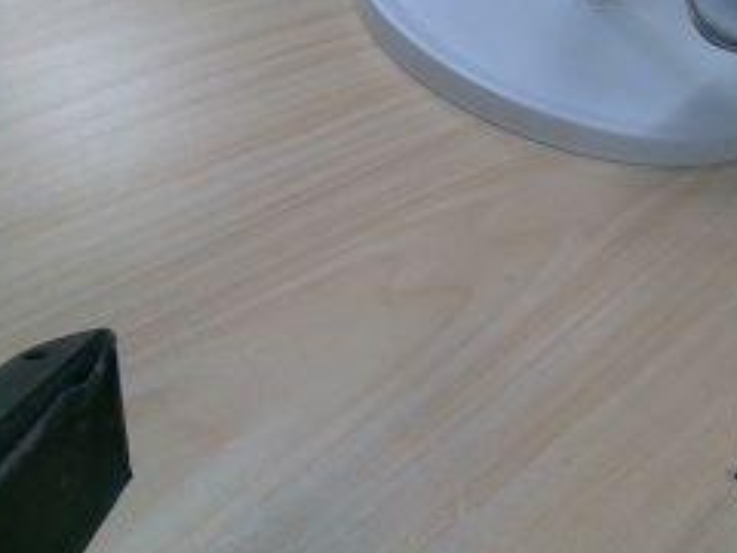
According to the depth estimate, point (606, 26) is 281 mm from the camera.
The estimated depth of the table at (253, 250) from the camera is 195 mm.
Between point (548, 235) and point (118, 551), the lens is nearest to point (118, 551).
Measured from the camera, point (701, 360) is 192 mm away.
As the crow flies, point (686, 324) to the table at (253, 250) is 131 mm.
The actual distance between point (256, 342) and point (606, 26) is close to 206 mm.
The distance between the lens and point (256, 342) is 176 mm.
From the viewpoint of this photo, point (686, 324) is 200 mm away.
